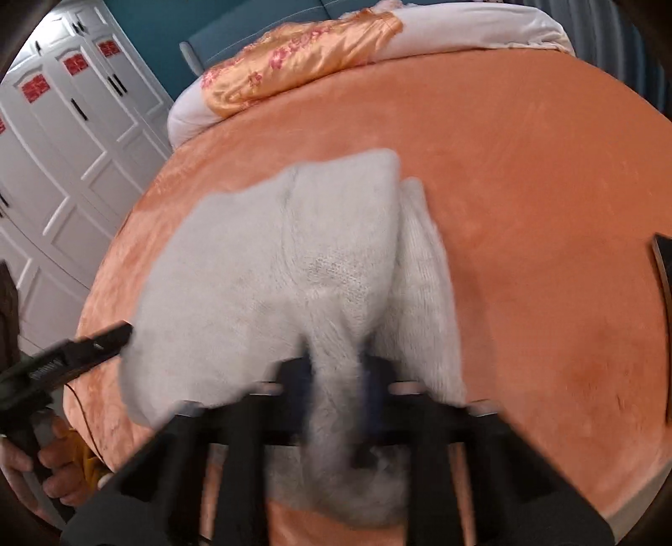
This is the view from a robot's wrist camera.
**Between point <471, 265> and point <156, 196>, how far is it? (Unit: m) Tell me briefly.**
0.790 metres or so.

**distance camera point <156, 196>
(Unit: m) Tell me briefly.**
Depth: 0.601 metres.

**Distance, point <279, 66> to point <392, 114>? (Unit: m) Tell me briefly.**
~0.605 metres

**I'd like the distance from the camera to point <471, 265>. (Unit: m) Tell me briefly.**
It's 0.161 metres away.

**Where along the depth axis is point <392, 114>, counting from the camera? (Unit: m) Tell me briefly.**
Approximately 0.328 metres.

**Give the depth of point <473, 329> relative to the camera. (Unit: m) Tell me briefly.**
I'd say 0.138 metres.

